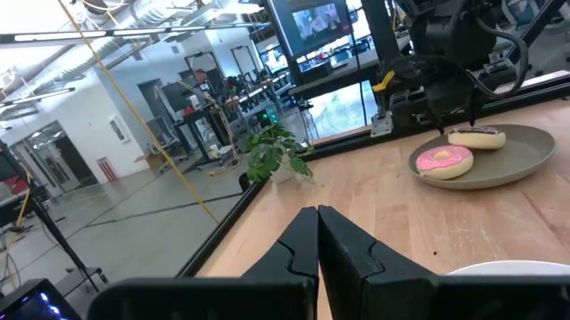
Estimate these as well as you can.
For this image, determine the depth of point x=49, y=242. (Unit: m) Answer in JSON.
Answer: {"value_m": 3.83}
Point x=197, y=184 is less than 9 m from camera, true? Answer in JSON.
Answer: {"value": true}
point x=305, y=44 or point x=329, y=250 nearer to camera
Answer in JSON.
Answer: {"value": "point x=329, y=250"}
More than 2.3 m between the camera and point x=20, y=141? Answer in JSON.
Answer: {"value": true}
